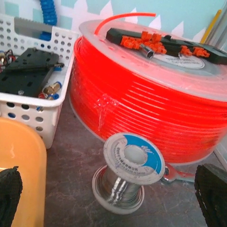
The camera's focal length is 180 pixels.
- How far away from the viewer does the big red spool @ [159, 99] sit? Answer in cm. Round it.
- Close to 21 centimeters.
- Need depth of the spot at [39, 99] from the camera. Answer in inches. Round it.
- It's 7 inches away.
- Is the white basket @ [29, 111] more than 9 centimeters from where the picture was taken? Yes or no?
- yes
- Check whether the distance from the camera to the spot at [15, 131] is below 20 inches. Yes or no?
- yes
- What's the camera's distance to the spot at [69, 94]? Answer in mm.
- I'd estimate 321 millimeters.
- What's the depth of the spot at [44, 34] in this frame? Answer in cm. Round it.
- It's about 40 centimeters away.
